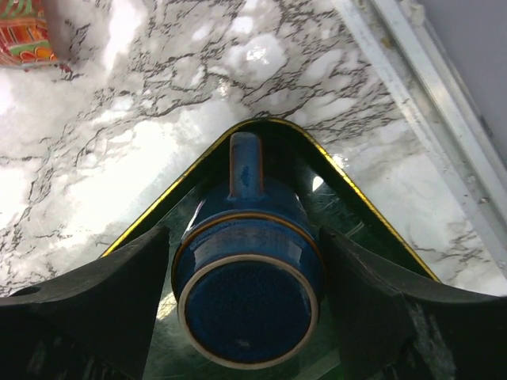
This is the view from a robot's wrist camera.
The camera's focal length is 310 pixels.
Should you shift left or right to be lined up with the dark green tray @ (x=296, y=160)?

Right.

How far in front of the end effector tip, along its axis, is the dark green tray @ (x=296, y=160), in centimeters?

4.8 centimeters.

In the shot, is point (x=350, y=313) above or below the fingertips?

Below.

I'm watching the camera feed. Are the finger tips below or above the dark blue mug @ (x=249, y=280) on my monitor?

Above.

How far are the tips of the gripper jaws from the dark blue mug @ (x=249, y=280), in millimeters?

44 millimeters.

